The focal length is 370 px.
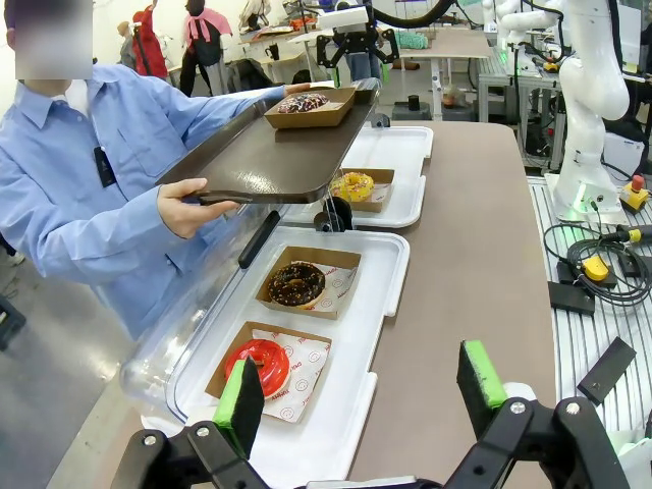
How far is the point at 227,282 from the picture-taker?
1.268ft

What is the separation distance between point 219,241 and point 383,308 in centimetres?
25.3

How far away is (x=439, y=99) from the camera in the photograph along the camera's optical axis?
2.111 m

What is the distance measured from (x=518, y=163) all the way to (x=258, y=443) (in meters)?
0.828

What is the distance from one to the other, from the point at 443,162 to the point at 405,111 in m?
1.721

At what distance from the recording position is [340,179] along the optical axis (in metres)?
0.807

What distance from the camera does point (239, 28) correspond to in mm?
3761

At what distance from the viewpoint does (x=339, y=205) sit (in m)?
0.671

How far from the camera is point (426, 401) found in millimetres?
435

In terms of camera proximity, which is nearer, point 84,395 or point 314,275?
point 314,275

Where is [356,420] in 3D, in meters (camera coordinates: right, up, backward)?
(0.037, -0.203, -0.409)

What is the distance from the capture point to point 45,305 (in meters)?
2.156

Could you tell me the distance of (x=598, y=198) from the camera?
0.796 m

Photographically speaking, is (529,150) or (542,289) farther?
(529,150)

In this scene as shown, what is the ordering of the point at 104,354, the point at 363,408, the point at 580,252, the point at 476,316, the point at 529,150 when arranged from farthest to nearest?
the point at 529,150
the point at 104,354
the point at 580,252
the point at 476,316
the point at 363,408

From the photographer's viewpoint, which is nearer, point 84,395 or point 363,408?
point 363,408

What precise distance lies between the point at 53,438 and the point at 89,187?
1.683 metres

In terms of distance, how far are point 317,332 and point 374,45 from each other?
0.487 metres

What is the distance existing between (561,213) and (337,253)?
664 millimetres

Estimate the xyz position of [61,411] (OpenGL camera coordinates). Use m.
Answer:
(-1.406, -0.860, -1.478)

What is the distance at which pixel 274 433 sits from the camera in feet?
1.402

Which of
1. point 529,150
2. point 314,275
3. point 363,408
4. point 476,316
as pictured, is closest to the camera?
point 363,408

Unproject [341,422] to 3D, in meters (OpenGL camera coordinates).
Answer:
(0.021, -0.215, -0.428)
